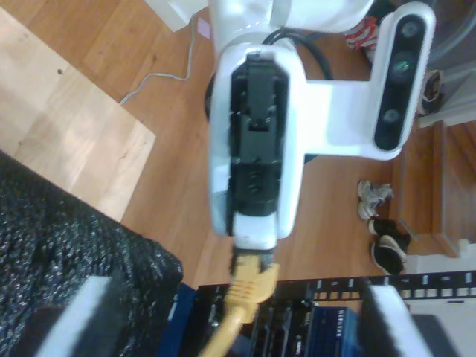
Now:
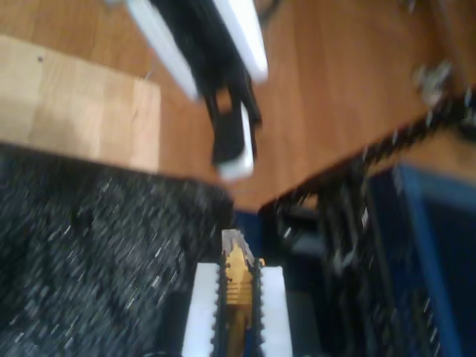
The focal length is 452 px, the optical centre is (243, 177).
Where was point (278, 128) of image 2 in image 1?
hidden
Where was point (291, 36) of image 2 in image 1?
hidden
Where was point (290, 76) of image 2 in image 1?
hidden
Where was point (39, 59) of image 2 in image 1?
[59, 71]
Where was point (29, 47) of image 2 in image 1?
[55, 56]
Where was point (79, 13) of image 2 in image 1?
[92, 7]
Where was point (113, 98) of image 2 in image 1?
[111, 133]
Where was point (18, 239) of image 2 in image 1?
out of view
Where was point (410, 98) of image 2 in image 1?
[349, 205]
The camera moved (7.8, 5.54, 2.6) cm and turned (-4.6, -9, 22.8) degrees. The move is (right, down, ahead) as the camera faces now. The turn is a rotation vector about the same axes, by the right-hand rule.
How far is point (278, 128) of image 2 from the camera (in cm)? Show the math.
Match in image 1: hidden, so can't triangulate
Depth by eye: about 184.6 cm
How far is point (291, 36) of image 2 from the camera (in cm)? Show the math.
Match in image 1: hidden, so can't triangulate
Depth by eye: about 210.7 cm
